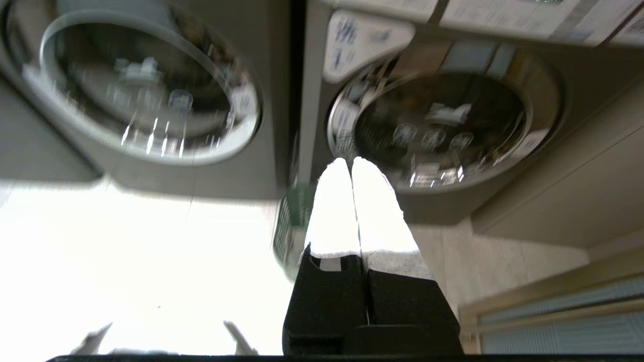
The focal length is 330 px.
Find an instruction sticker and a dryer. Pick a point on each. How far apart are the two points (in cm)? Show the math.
Instruction sticker: at (573, 21), depth ≈ 53.6 cm
Dryer: at (450, 88), depth ≈ 70.7 cm
Gap across the image ≈ 15.2 cm
Depth gap = 70.7 - 53.6 = 17.1 cm
Straight-line distance = sqrt(gap across the image^2 + depth gap^2) = sqrt(15.2^2 + 17.1^2) = 22.9 cm
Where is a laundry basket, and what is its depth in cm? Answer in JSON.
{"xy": [296, 204], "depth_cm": 102.0}
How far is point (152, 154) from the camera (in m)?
1.002
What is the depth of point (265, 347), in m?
1.069
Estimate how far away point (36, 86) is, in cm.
78.1
